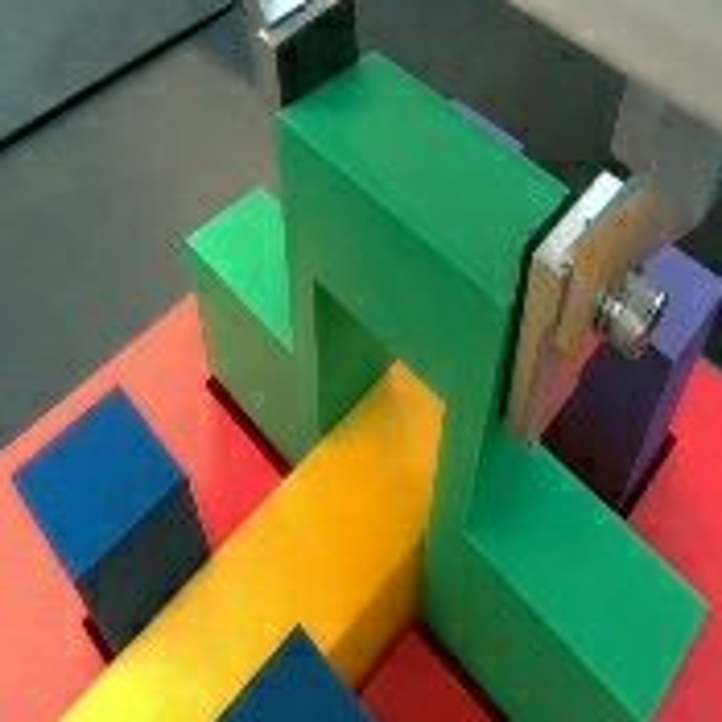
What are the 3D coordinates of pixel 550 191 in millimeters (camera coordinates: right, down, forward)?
(39, -26, 132)

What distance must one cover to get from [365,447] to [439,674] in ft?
0.17

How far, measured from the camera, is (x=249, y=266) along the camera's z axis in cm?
20.7

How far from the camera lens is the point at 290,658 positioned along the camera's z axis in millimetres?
126

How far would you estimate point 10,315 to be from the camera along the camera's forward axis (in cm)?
33.2

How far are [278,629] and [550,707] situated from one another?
0.233 feet

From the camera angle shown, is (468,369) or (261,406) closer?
(468,369)

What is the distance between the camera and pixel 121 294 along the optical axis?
337 millimetres

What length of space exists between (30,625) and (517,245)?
163 mm

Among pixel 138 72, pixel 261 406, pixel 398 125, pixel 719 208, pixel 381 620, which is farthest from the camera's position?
pixel 138 72

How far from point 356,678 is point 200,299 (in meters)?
0.11

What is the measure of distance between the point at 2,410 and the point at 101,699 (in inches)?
7.43

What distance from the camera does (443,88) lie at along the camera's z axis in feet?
1.25

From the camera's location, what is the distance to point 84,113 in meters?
0.42

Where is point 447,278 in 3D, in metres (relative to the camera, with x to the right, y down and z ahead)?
(0.017, -0.012, 0.124)

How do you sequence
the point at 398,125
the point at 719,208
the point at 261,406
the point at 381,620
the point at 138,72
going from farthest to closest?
the point at 138,72 > the point at 719,208 > the point at 261,406 > the point at 381,620 > the point at 398,125

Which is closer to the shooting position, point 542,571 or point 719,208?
point 542,571

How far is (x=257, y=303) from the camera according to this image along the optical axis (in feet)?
0.65

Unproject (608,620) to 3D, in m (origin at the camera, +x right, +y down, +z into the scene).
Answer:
(0.058, 0.046, 0.145)

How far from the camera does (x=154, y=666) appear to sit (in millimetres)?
153

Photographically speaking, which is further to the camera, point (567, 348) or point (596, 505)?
point (596, 505)

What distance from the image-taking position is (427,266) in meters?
0.13

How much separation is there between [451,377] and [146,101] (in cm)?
35.1
